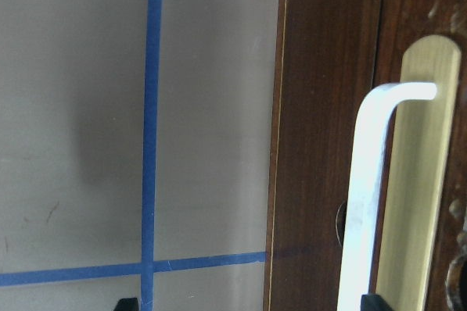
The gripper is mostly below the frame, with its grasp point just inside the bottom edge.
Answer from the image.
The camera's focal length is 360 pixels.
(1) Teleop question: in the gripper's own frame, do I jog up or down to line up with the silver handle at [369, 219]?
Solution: up
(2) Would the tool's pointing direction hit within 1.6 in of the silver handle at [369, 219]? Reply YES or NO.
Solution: NO
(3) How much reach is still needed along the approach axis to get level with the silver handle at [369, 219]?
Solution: 7 mm
